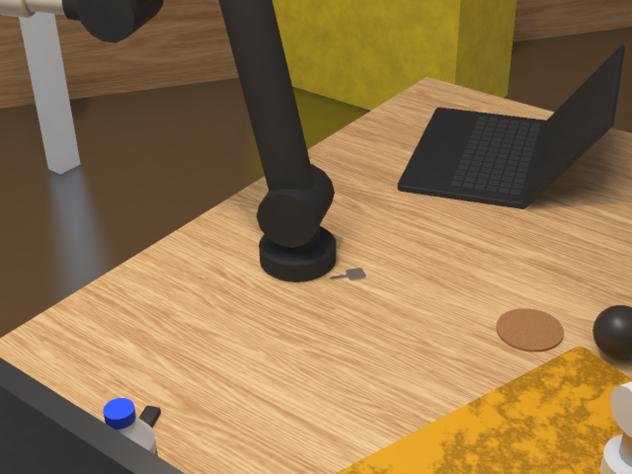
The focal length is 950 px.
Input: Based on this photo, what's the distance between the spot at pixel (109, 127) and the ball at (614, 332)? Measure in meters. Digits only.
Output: 2.30
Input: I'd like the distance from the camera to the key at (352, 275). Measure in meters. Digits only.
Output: 1.33
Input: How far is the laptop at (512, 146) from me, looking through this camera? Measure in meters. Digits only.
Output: 1.63
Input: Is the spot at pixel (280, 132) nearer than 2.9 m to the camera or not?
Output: yep
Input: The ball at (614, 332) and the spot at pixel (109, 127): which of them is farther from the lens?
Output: spot at pixel (109, 127)
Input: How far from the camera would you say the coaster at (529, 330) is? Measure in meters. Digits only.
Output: 1.22
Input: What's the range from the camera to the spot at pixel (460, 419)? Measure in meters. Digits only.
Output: 1.09
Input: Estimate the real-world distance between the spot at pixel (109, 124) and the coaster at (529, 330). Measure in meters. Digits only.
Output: 2.21
